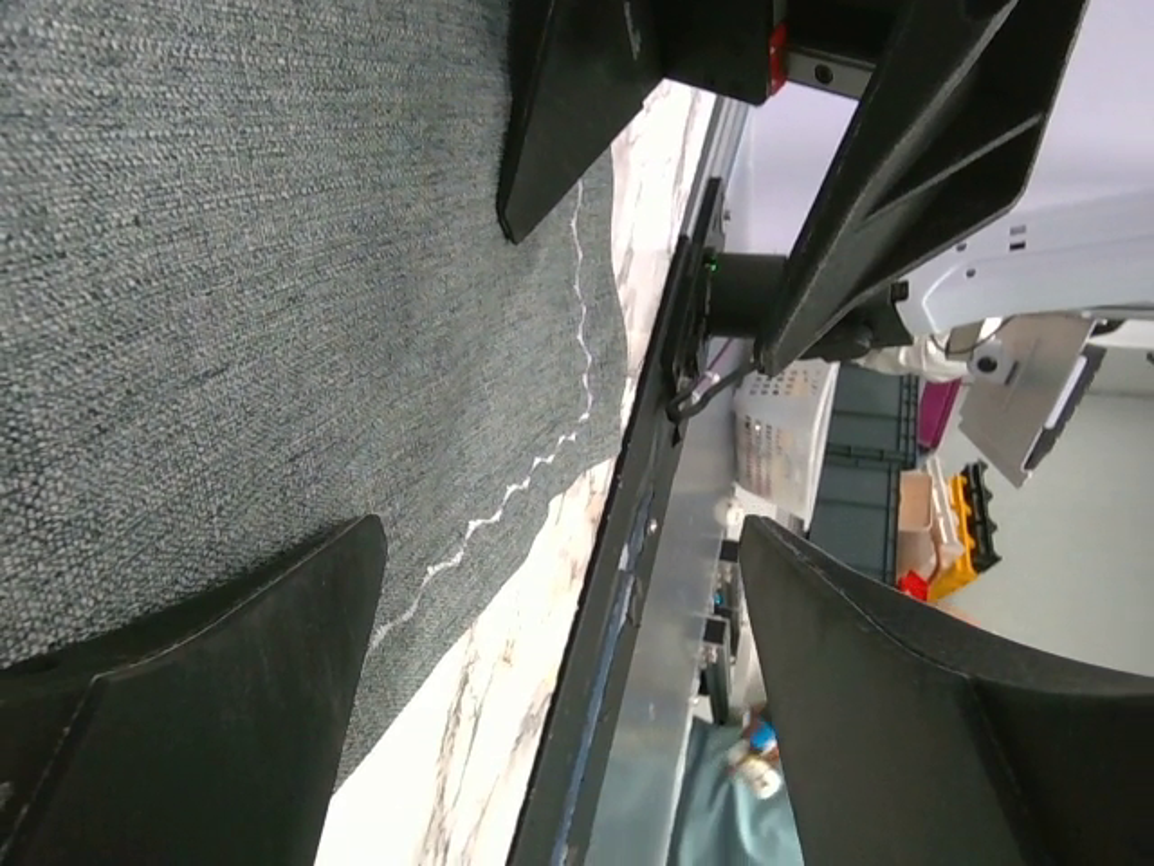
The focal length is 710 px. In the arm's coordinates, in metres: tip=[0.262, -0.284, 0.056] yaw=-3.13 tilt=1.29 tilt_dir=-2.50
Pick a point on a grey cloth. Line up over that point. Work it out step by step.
Grey cloth: pixel (278, 329)
Going straight down, the gripper lands at: (393, 508)
Gap right in the image ≈ -0.028 m
Gap up in the image ≈ 0.043 m
Image right, in the arm's axes = (cos(yaw), sin(yaw)) = (cos(-3.13), sin(-3.13)) = (-1.000, -0.012)
Image up, in the arm's axes = (-sin(yaw), cos(yaw)) = (0.012, -1.000)
Move = gap right * image right + gap up * image up = -0.028 * (-1.000, -0.012) + 0.043 * (0.012, -1.000) = (0.029, -0.043) m
Goal = tip + move = (0.262, -0.284) + (0.029, -0.043) = (0.291, -0.327) m
Length of the move = sqrt(0.029^2 + (-0.043)^2) = 0.052 m
Lined up to begin with (within 0.02 m)? 0.052 >= 0.02, so no
